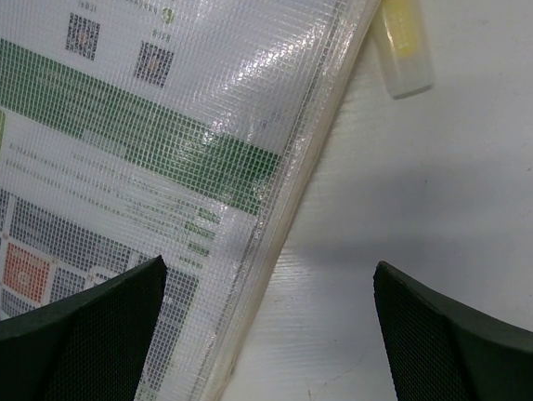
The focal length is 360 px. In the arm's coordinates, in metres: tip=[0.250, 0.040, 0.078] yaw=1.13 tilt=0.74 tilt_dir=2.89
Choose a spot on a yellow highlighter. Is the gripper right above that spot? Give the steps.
Yellow highlighter: pixel (397, 24)
Where the gripper would land: (293, 234)
Offset right in the picture ≈ 0.053 m
Offset up in the picture ≈ 0.110 m
Picture right, in the arm's axes = (cos(yaw), sin(yaw)) = (cos(1.13), sin(1.13)) = (0.427, 0.904)
Picture up, in the arm's axes = (-sin(yaw), cos(yaw)) = (-0.904, 0.427)
Move = offset right · picture right + offset up · picture up = 0.053 · (0.427, 0.904) + 0.110 · (-0.904, 0.427) = (-0.077, 0.095) m
Target = tip + move = (0.250, 0.040) + (-0.077, 0.095) = (0.173, 0.135) m
Distance to move = √((-0.077)² + 0.095²) = 0.122 m
Lined up (within 0.02 m)? 0.122 ≥ 0.02, so no
